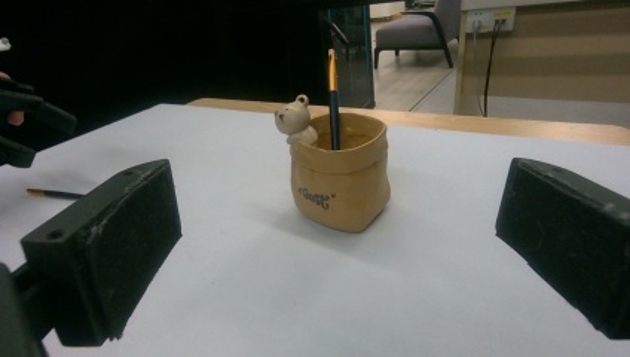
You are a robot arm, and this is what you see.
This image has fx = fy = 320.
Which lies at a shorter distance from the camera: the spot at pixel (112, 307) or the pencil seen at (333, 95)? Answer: Looks like the spot at pixel (112, 307).
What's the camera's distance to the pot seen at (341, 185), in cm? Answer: About 24.0 centimetres.
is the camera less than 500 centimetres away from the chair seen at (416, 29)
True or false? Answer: true
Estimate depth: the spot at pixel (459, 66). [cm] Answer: Roughly 142.9 centimetres from the viewpoint.
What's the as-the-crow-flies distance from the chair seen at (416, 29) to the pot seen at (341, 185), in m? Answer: It's about 3.325 metres.
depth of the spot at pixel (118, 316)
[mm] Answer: Looks like 63 millimetres.
